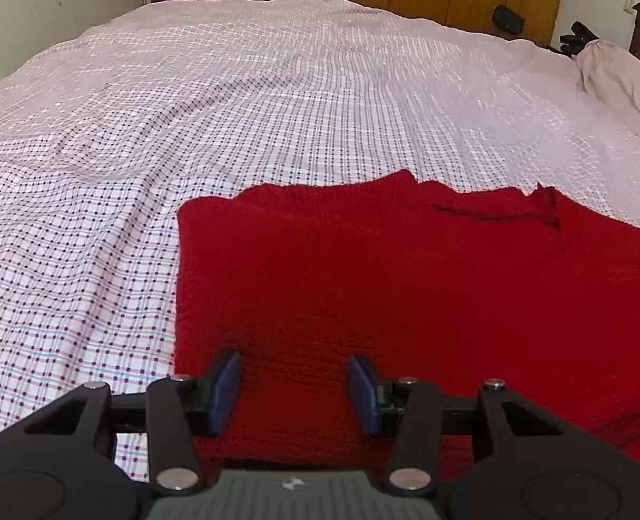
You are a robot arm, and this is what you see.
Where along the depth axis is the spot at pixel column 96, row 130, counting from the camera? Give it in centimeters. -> The depth is 31.6 centimeters.
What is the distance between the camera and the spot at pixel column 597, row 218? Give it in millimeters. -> It's about 293 millimeters away.
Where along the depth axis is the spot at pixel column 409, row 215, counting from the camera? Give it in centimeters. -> Maybe 26.1 centimeters.
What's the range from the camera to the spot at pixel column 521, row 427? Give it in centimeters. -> I'd say 8.2 centimeters.
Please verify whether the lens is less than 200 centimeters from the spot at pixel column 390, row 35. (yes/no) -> yes
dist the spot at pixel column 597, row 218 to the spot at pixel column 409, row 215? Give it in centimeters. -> roughly 19.6 centimeters
